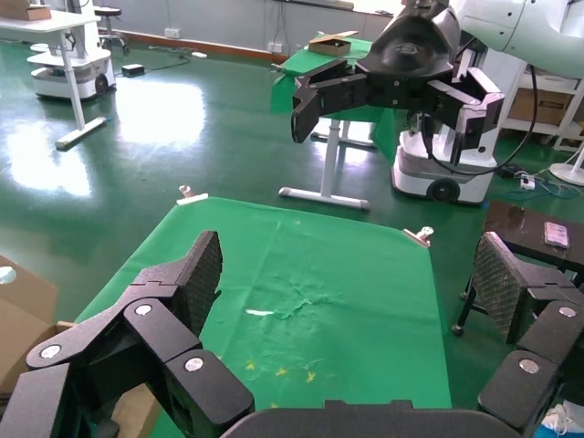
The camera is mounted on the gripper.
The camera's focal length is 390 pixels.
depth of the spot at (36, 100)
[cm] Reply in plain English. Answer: The spot at (36, 100) sits about 308 centimetres away.
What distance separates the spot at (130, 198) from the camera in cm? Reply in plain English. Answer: The depth is 216 centimetres.
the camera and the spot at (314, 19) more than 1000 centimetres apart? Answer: no
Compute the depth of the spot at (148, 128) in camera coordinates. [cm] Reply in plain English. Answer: Its depth is about 280 centimetres.
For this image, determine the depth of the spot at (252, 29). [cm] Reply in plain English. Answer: 433 centimetres or so.
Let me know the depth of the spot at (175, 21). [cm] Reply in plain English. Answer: Depth: 442 centimetres.
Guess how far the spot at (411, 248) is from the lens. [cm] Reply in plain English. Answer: I'd say 78 centimetres.
